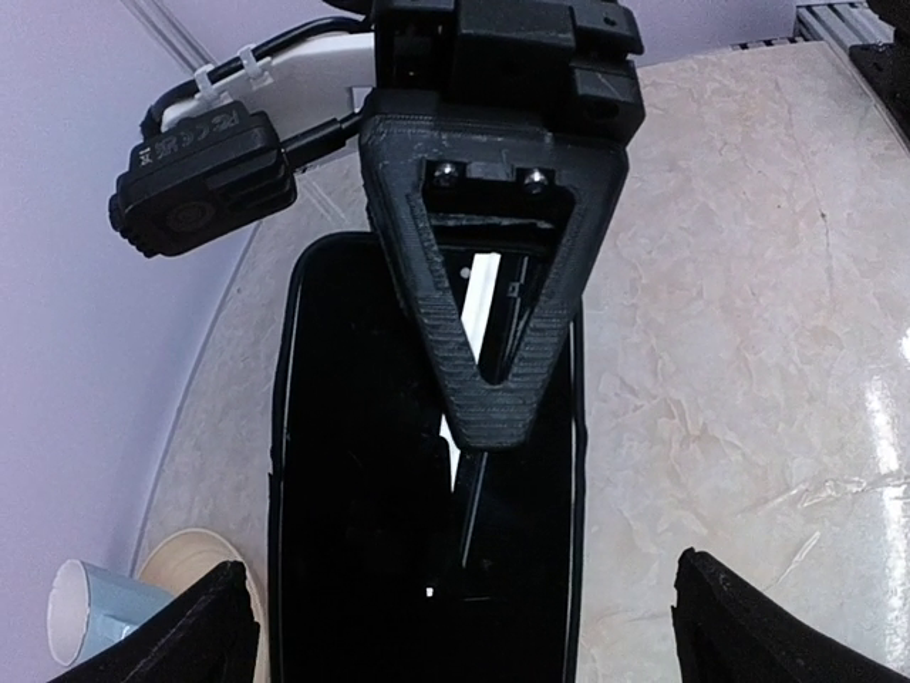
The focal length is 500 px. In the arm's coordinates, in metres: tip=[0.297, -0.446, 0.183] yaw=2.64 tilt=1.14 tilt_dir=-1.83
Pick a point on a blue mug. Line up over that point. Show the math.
Blue mug: pixel (95, 605)
Spot straight below the gripper: (494, 598)
Error right in the image ~ -0.300 m
Error up in the image ~ -0.012 m
Image right, in the arm's axes = (cos(yaw), sin(yaw)) = (cos(2.64), sin(2.64)) = (-0.877, 0.481)
Image up, in the arm's axes = (-sin(yaw), cos(yaw)) = (-0.481, -0.877)
Move = error right * image right + error up * image up = -0.300 * (-0.877, 0.481) + (-0.012) * (-0.481, -0.877) = (0.269, -0.134) m
Goal = tip + move = (0.297, -0.446) + (0.269, -0.134) = (0.566, -0.580) m
Length of the move = sqrt(0.269**2 + (-0.134)**2) = 0.301 m
Lined up before the move (within 0.02 m)? 0.301 >= 0.02, so no
